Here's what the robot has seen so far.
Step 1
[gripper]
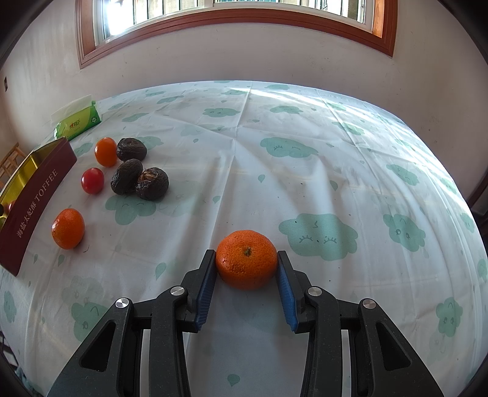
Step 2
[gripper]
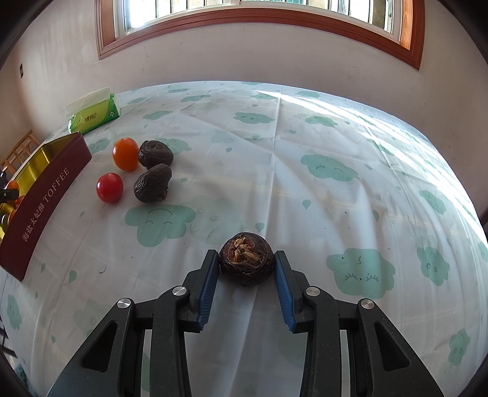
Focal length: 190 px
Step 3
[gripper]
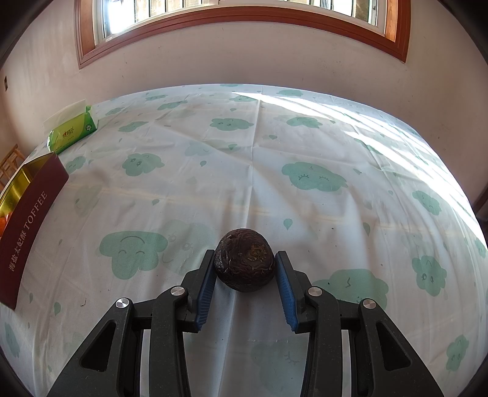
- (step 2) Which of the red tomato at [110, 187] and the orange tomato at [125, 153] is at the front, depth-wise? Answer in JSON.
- {"result": "red tomato"}
